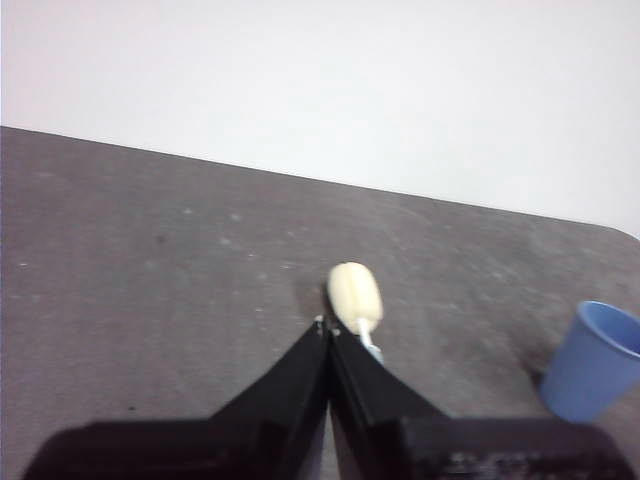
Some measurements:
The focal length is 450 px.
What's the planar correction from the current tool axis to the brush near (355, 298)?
right by 1.2 in, down by 6.1 in

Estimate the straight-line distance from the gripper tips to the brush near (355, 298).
13.8 in

